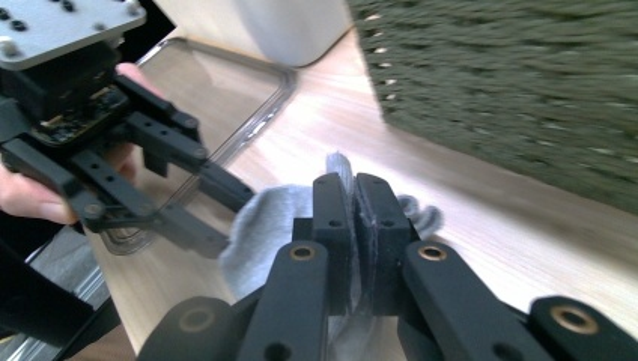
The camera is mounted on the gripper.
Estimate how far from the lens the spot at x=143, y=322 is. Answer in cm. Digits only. 19.7
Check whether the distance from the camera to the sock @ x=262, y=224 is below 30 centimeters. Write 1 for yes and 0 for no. 1
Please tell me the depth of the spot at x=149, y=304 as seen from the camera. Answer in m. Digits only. 0.203
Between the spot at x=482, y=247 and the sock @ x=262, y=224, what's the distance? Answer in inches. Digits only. 4.2
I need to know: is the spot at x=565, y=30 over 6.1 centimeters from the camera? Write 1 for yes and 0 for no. 1
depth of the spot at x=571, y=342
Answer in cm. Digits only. 5.0
